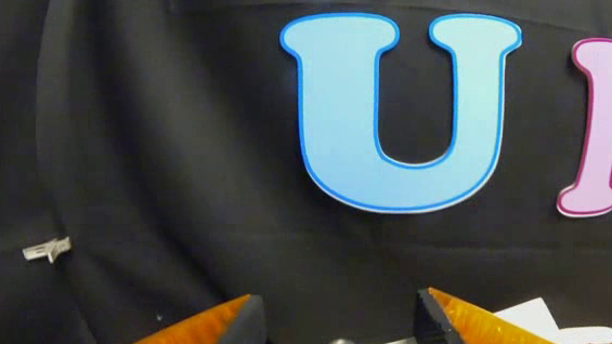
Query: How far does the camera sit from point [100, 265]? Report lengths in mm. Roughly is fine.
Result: 613
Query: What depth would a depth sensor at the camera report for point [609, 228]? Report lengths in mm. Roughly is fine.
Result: 391
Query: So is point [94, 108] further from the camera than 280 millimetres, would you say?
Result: Yes
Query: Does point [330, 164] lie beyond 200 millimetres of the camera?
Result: Yes
